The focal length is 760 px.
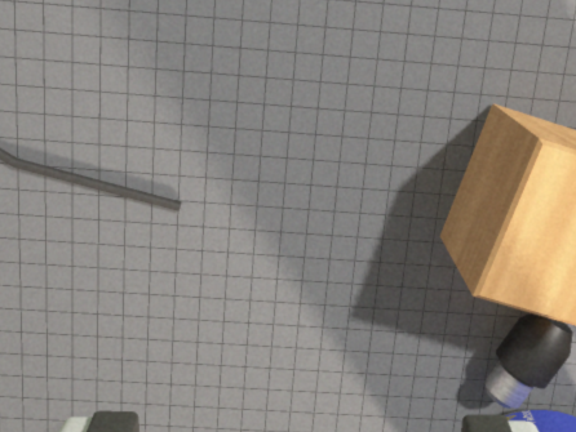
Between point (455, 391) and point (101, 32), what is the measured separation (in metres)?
0.181

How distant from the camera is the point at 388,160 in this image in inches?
10.18

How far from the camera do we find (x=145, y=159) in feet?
0.844

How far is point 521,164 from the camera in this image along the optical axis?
0.214 m

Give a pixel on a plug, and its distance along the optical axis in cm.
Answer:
(528, 359), 26.3 cm

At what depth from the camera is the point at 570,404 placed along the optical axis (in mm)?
293

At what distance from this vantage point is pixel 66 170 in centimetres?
25.8

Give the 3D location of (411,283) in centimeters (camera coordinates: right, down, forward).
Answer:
(4.4, 2.4, 27.4)

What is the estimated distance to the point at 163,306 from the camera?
0.276 metres

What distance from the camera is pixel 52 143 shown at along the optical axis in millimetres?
255

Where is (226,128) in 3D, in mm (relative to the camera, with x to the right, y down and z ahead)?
(-20, -29, 254)

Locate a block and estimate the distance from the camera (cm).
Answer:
(563, 222), 21.4 cm

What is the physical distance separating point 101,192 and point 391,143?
100 mm

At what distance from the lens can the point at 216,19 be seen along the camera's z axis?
0.242 m
